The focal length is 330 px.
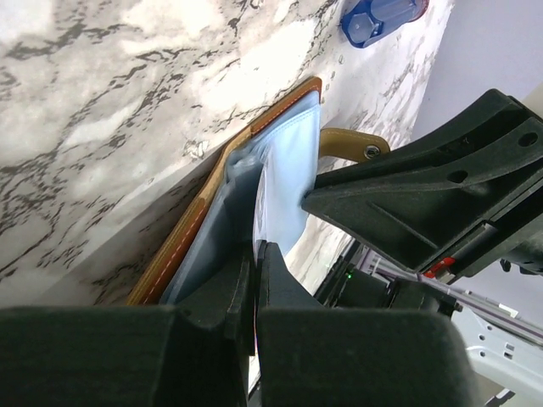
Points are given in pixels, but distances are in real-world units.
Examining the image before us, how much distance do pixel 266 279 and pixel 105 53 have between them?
0.236ft

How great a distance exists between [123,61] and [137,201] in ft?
0.132

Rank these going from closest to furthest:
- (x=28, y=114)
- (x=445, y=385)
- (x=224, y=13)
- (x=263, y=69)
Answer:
(x=445, y=385) < (x=28, y=114) < (x=224, y=13) < (x=263, y=69)

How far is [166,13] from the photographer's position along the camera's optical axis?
8.5 centimetres

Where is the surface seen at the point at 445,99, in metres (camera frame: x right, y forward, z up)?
(0.281, 0.540, 0.177)

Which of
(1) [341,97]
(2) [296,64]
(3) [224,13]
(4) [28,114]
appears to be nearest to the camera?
(4) [28,114]

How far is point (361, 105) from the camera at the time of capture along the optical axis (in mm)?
264

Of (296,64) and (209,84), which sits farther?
(296,64)

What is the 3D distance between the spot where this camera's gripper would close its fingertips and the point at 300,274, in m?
0.165

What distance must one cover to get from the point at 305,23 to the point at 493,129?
116 mm

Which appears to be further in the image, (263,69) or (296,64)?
(296,64)

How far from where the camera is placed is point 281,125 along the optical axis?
150 millimetres

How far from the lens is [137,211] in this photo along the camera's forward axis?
10.3 cm

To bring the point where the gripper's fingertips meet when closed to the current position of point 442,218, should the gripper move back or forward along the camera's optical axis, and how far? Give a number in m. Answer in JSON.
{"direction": "forward", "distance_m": 0.032}

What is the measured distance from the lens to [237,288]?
0.093 m

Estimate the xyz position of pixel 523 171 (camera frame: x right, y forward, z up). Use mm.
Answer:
(117, 154, 17)

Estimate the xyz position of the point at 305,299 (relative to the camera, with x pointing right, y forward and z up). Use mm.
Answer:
(8, 84, -23)

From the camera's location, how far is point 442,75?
1.709 ft

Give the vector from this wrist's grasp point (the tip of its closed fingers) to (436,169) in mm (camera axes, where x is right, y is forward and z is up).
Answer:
(88, 16, 38)

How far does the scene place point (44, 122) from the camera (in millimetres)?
71

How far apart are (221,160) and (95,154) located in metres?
0.051

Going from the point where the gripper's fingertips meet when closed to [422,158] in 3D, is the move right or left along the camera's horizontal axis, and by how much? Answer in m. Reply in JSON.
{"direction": "right", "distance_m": 0.090}

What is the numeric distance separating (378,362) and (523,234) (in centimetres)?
18.0

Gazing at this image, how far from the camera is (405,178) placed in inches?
6.77

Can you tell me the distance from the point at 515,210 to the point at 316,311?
18.2 cm

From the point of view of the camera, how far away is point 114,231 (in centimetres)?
9.9

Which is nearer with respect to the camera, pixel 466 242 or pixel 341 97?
pixel 466 242
